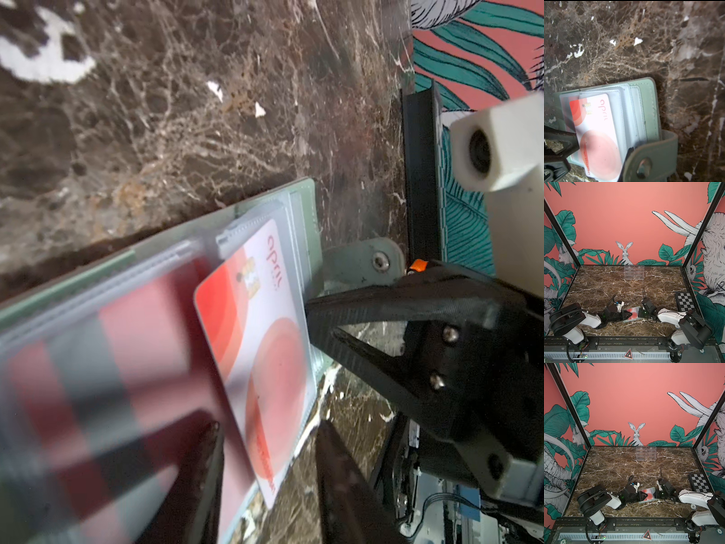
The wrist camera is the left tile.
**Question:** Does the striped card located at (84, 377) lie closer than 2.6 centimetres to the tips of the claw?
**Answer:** No

